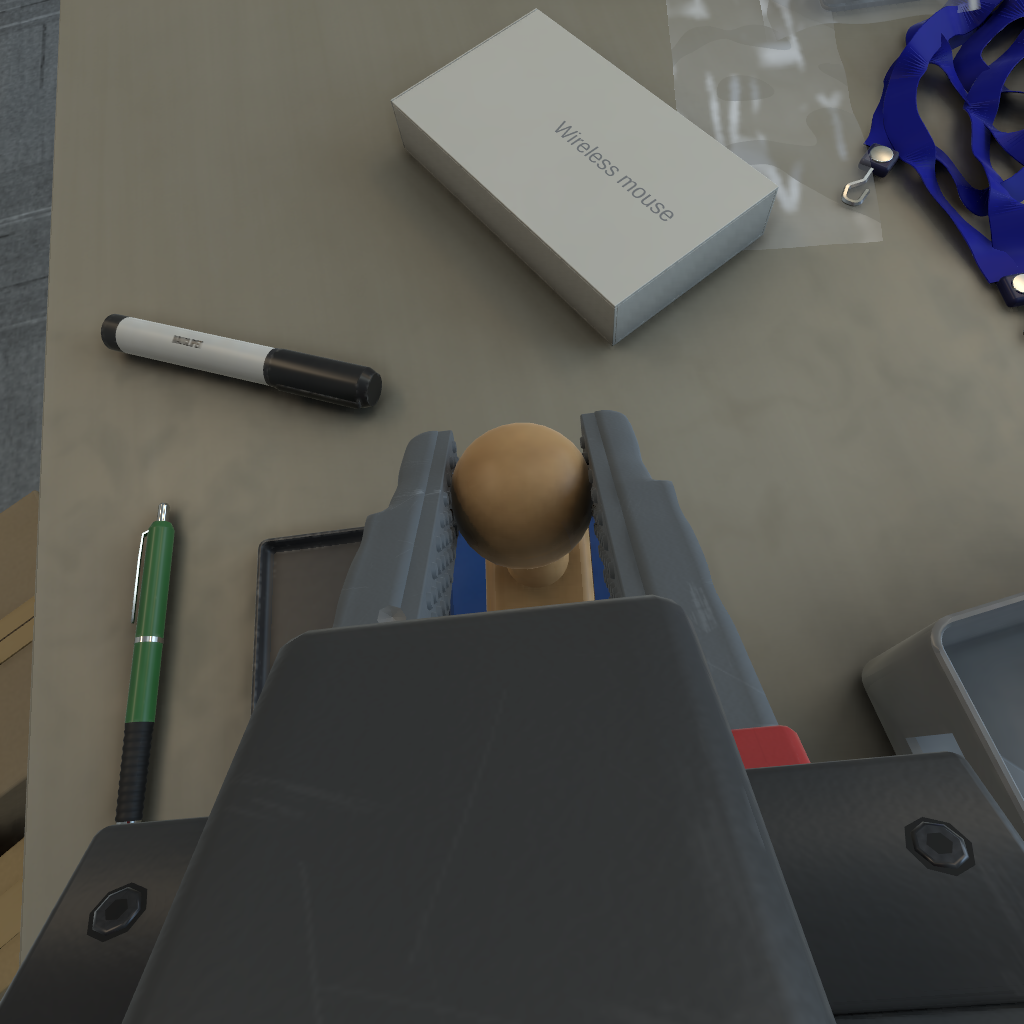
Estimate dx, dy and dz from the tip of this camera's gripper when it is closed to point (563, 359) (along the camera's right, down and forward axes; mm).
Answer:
(21, -53, 135)

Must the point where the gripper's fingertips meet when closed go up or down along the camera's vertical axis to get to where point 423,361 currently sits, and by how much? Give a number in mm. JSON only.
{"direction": "up", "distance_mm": 54}

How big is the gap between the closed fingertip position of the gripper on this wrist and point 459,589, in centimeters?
10.0

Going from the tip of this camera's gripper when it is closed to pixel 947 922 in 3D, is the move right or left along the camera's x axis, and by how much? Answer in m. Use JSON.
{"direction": "right", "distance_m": 0.029}

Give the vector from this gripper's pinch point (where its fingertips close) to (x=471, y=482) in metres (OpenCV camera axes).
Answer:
(-0.010, 0.009, -0.028)

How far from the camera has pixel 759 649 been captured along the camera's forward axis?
0.820 feet

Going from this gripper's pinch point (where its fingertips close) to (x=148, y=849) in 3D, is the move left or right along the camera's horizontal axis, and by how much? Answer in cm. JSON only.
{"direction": "left", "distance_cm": 3.5}

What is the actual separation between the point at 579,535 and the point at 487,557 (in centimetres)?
2.0

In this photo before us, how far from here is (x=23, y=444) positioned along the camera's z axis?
4.037 feet

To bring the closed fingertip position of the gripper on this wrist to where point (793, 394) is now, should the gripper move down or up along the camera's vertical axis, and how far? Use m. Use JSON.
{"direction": "up", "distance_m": 0.035}

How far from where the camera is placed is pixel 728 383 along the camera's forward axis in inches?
11.45

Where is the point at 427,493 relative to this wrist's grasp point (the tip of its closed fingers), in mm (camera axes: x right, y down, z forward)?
(-19, 11, -30)

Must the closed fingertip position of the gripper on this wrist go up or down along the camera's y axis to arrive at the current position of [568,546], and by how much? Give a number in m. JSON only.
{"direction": "down", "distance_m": 0.022}

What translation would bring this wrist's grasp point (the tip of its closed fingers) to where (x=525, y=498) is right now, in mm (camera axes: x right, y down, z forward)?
(1, 12, -32)

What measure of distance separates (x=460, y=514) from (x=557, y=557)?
0.075ft

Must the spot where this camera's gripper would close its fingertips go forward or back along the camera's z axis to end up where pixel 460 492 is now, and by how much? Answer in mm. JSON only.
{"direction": "back", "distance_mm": 27}

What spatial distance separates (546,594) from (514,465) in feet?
0.203

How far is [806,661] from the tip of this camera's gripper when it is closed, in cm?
14.8

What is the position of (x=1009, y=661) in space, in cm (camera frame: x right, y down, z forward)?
(17.2, 5.2, 23.6)

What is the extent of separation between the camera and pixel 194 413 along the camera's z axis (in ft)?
1.026
